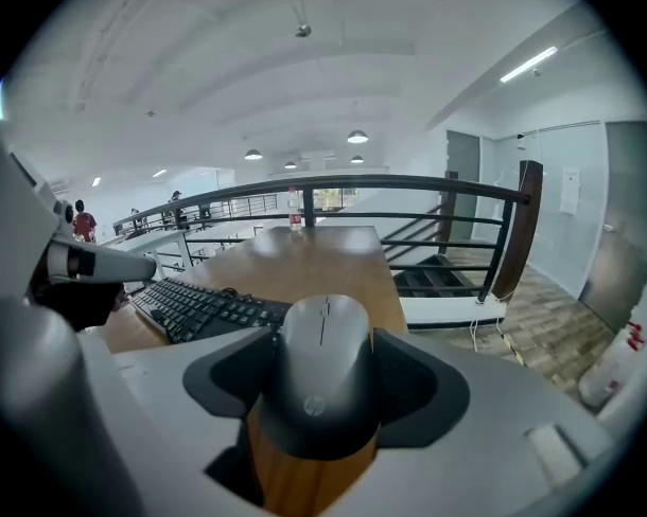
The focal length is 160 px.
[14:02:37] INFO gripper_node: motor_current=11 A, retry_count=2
**Depth to the keyboard @ <200, 305>, please. I need it in cm. No need to be exact.**
24

**How far is it from the surface at <232, 299> over to the keyboard @ <200, 305>? I need it in cm. No need to be exact.**
6

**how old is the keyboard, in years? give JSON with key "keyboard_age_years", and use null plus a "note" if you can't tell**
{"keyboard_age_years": null, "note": "can't tell age from a photo"}

**Where along the depth axis is the surface at <267, 114>, counting from the camera? I need it in cm. No need to be exact.**
363

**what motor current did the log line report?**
11 A

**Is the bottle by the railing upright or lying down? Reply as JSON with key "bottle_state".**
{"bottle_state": "upright"}

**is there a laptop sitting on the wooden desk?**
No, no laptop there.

**Of the two, the surface at <449, 183> and the surface at <342, 126>, which one is farther back?**
surface at <342, 126>

